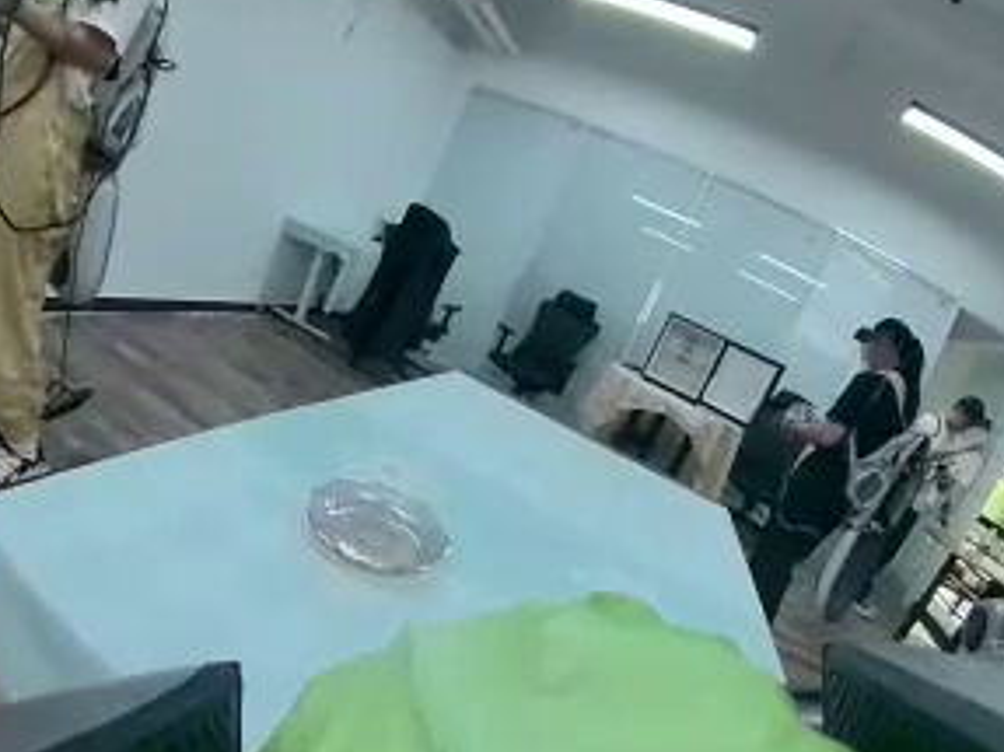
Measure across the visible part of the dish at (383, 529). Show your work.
Actual size ≈ 15.7 cm
Edges: (313, 490), (433, 562)
Size in pixels = √((433 − 313)² + (562 − 490)²) = 140 px
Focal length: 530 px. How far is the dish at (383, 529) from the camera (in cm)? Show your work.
Depth = focal length × actual size / size in pixels = 530 × 15.7 / 140 = 59.4 cm
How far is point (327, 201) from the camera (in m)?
3.67
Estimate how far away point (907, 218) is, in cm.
358.3
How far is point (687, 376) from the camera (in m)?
3.53
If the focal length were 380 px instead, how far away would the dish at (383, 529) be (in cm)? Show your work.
Depth = focal length × actual size / size in pixels = 380 × 15.7 / 140 = 42.6 cm
